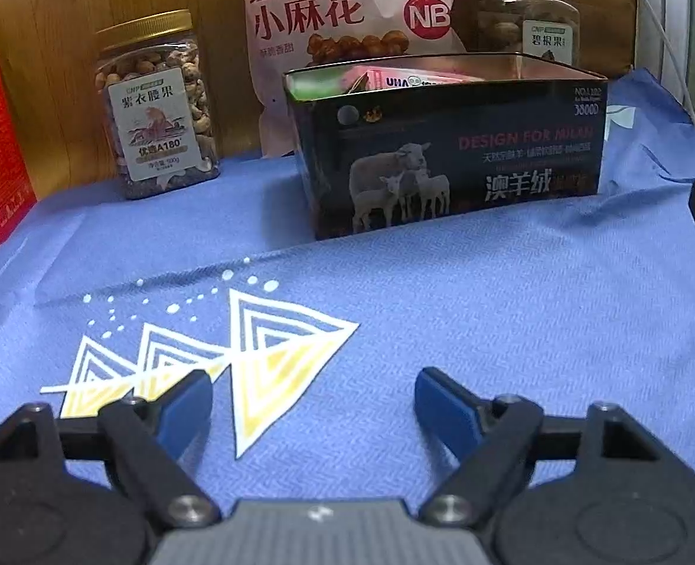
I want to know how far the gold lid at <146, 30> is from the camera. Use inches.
~11.3 inches

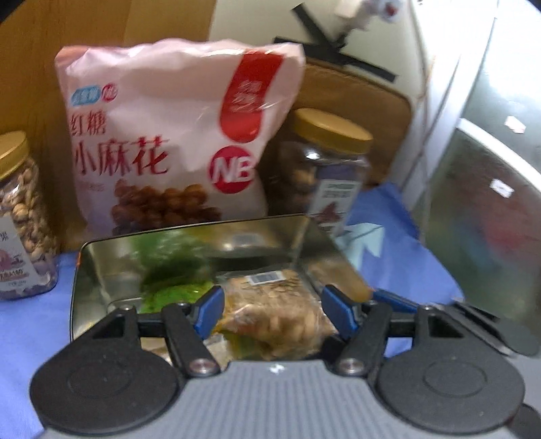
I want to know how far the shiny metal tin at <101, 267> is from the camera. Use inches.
~6.6 inches

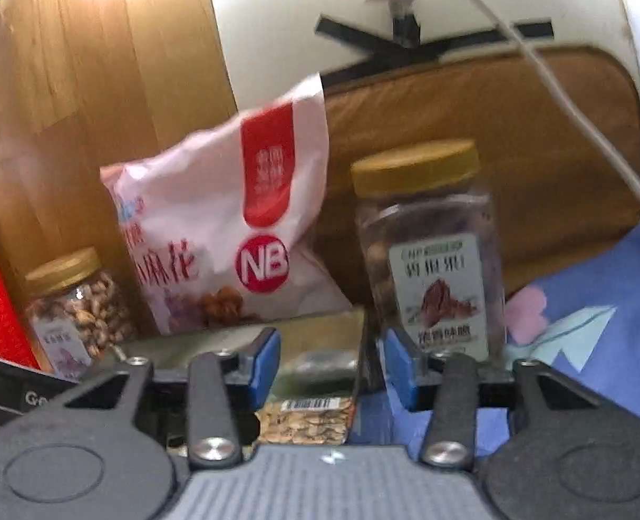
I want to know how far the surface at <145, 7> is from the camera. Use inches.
~12.2 inches

